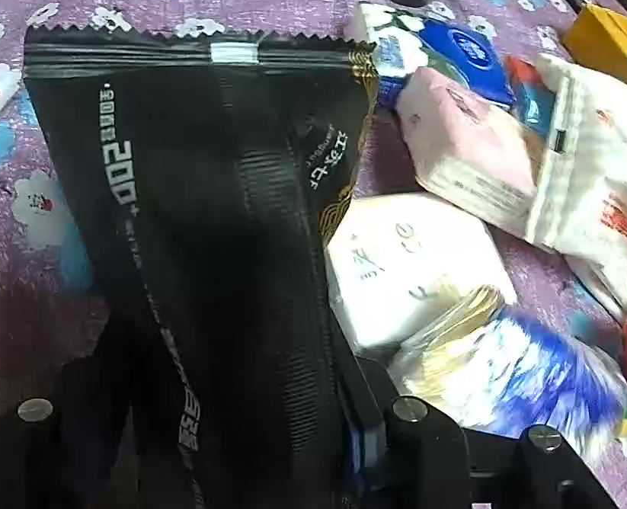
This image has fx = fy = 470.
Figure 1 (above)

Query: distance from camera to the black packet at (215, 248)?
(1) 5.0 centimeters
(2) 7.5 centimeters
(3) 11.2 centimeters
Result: 2
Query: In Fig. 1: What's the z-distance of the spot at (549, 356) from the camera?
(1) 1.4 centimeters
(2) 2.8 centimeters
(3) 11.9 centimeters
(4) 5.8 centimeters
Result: 3
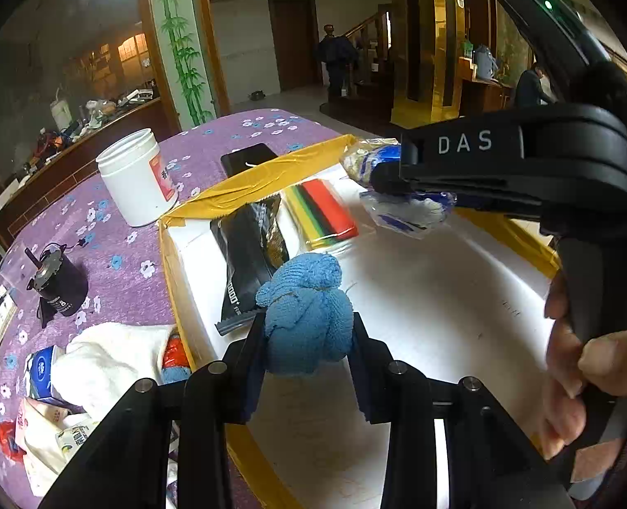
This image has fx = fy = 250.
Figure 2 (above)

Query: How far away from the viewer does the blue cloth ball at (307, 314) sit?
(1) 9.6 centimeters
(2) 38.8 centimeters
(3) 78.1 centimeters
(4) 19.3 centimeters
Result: 1
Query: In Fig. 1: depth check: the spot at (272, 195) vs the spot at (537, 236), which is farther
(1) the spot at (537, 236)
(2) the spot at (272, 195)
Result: 1
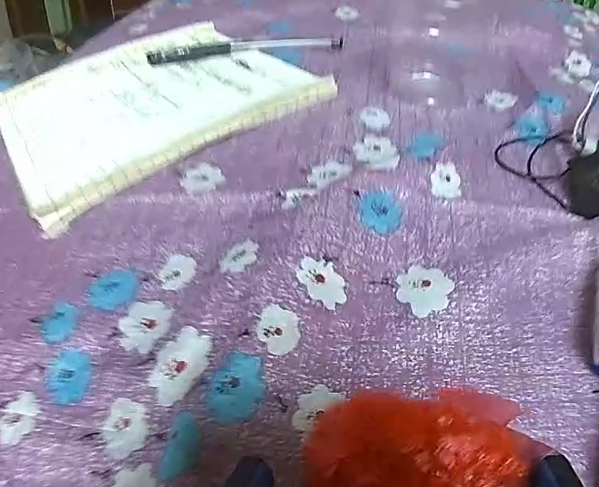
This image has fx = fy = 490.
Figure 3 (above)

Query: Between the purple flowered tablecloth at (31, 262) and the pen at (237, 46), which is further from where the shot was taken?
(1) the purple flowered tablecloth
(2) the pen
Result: 2
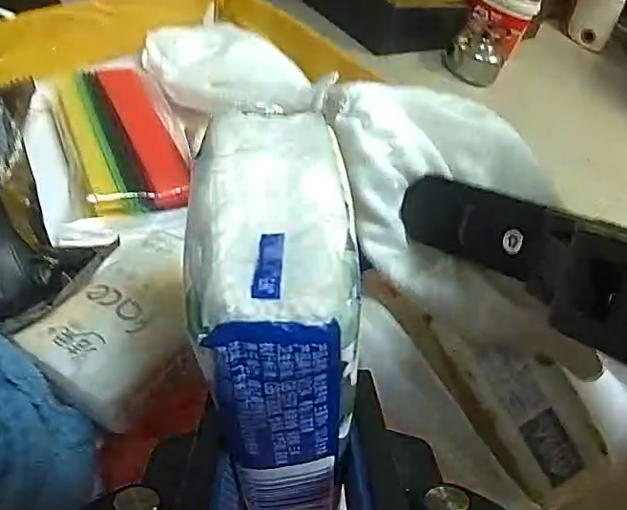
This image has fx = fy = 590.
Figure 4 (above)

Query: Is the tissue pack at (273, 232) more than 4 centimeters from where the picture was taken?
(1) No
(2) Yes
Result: 2
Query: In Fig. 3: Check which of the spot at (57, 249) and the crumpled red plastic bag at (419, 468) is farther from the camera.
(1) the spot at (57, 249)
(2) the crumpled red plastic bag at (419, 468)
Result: 1
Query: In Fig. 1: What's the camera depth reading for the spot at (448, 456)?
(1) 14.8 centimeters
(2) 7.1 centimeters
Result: 2
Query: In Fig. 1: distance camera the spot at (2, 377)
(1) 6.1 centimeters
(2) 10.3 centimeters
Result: 2
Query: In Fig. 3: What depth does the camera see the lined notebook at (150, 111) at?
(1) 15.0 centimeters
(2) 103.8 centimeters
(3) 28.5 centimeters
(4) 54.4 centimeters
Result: 3
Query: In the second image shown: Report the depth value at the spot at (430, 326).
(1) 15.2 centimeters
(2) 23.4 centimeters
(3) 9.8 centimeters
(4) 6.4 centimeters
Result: 1
